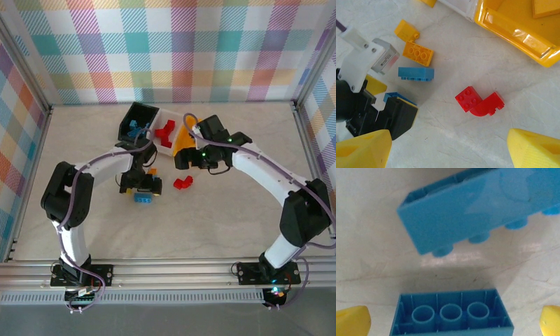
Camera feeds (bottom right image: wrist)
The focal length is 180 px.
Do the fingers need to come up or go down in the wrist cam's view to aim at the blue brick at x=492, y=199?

up

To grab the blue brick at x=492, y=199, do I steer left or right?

right

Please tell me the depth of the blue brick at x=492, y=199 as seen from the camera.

about 5.8cm

